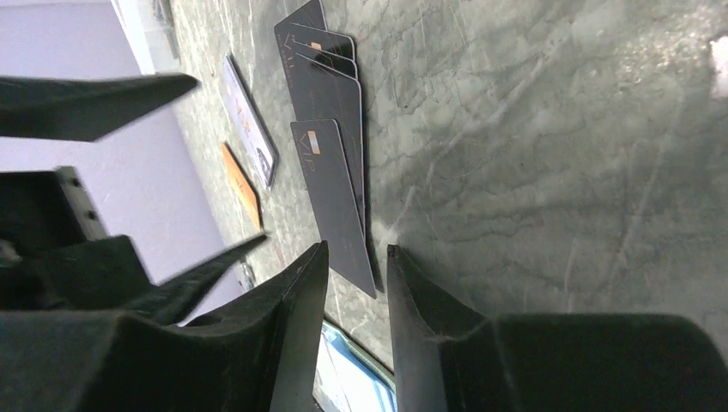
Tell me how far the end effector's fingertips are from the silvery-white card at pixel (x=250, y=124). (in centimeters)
Looks like 15.5 cm.

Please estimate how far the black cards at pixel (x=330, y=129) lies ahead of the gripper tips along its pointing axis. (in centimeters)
I'd say 4.5 cm.

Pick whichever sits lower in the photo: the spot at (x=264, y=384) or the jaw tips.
In the photo, the spot at (x=264, y=384) appears lower than the jaw tips.

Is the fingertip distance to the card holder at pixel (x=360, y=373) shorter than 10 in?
Yes

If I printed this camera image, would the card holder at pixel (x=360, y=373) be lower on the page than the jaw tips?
Yes.

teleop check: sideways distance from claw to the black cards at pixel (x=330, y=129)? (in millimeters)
11 mm to the left, approximately.

